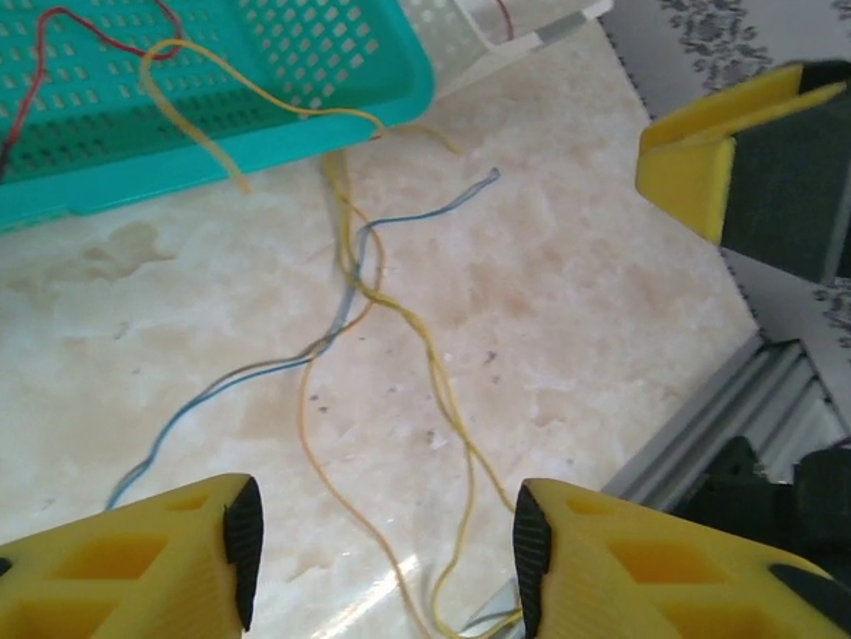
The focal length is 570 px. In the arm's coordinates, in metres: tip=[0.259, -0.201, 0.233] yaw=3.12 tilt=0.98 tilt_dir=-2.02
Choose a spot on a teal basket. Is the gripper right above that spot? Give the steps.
Teal basket: at (308, 19)
Going straight down, the gripper lands at: (142, 525)
Error right in the image: about 0.037 m
Error up in the image: about 0.281 m
Image right, in the arm's axes = (cos(yaw), sin(yaw)) = (cos(3.12), sin(3.12)) = (-1.000, 0.022)
Image up, in the arm's axes = (-sin(yaw), cos(yaw)) = (-0.022, -1.000)
Move = error right * image right + error up * image up = 0.037 * (-1.000, 0.022) + 0.281 * (-0.022, -1.000) = (-0.043, -0.280) m
New position = tip + move = (0.259, -0.201) + (-0.043, -0.280) = (0.216, -0.481) m
Length of the move = sqrt((-0.043)^2 + (-0.280)^2) = 0.283 m
Lined up (within 0.02 m)? 0.283 >= 0.02, so no
